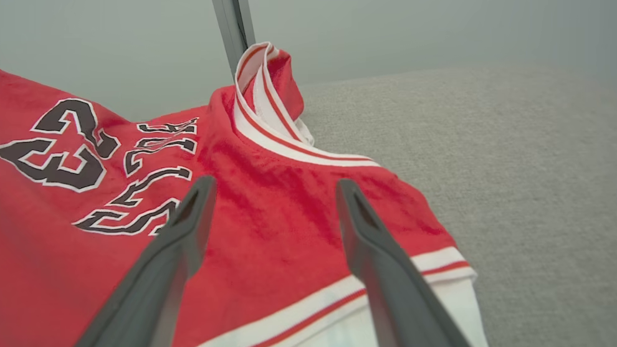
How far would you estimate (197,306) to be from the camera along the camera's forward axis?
142 millimetres

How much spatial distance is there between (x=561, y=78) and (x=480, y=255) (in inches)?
10.26

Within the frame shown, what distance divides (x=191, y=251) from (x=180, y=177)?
0.13 meters

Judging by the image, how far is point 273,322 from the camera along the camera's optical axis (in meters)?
0.14

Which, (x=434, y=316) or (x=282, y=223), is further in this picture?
(x=282, y=223)

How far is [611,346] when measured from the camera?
134 millimetres

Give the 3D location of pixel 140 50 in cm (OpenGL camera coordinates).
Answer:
(-34.7, 25.6, -59.5)

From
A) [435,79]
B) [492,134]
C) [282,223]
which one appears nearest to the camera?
[282,223]

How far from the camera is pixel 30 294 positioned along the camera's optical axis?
0.485ft

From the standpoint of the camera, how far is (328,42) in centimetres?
60.2

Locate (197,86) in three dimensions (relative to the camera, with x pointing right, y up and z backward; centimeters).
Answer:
(-24.5, 19.4, -65.2)

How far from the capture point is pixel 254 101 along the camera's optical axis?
22.1 centimetres

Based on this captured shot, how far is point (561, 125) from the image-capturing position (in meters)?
0.25

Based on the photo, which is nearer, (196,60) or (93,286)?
(93,286)

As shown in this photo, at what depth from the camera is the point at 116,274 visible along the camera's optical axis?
0.488ft

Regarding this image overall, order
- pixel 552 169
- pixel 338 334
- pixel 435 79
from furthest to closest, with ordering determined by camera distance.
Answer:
pixel 435 79 > pixel 552 169 > pixel 338 334

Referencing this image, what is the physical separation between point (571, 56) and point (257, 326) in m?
0.78

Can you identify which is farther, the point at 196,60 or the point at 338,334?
the point at 196,60

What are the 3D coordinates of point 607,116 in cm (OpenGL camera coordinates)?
(24.5, 4.7, -26.2)

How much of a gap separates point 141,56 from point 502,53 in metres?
0.73

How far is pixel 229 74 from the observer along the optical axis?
636 millimetres

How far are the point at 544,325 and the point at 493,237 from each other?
0.05 meters

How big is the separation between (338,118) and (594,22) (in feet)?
2.06
